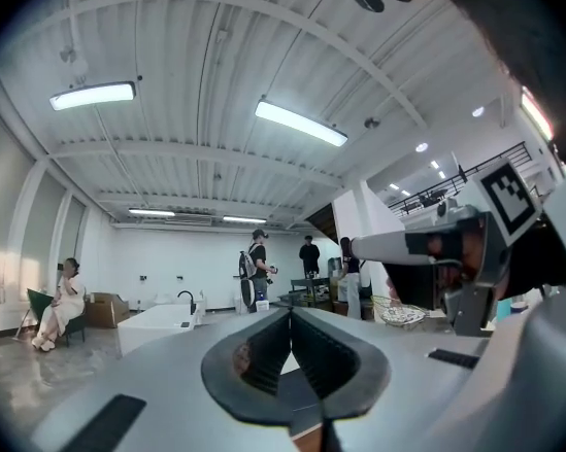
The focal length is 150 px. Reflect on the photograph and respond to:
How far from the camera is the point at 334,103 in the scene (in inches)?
60.96

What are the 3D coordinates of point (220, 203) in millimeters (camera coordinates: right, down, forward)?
(-1517, -557, 3621)

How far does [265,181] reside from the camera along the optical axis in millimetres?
3128

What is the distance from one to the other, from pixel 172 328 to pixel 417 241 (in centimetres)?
168.5

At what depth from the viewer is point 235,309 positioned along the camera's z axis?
410.1 centimetres

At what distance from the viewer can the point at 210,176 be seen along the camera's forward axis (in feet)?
9.053

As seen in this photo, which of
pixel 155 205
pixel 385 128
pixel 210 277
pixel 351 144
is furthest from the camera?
pixel 210 277

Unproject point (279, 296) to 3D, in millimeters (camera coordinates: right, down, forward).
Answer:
(-109, 2169, 4519)

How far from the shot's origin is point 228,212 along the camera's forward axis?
4.147 m

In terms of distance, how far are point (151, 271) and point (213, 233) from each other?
2104mm

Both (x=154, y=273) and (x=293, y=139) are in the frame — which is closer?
(x=293, y=139)

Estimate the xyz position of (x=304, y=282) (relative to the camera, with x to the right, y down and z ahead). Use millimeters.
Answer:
(467, 1236, 3220)

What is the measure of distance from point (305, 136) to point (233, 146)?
1.064m

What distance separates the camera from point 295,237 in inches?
206.94

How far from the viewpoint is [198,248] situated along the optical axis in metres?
4.203

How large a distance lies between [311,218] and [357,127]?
2.979 m

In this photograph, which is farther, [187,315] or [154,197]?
[154,197]

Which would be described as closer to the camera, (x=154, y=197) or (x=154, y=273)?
(x=154, y=197)

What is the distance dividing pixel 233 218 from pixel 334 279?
284.5cm

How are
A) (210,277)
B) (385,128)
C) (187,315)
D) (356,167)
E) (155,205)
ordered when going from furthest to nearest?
(210,277), (155,205), (356,167), (385,128), (187,315)

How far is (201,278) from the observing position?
13.203 ft

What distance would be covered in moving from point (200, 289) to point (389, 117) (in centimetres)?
553.4

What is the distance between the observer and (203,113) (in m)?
1.548
